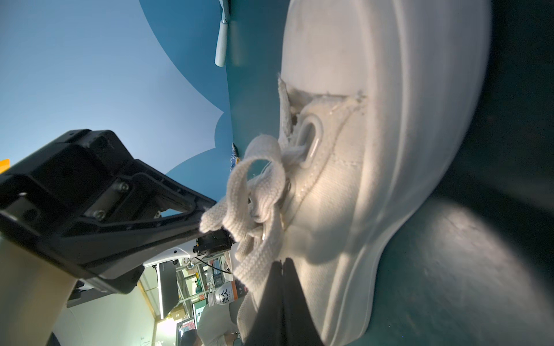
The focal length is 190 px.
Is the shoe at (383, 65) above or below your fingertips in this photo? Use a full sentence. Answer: The shoe at (383, 65) appears above the fingertips in the photo.
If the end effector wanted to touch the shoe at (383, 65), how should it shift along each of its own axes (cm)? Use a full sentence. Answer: The displacement from the fingertips to the shoe at (383, 65) in the end-effector frame is 3.0 cm right, 8.5 cm up and 0.2 cm back.
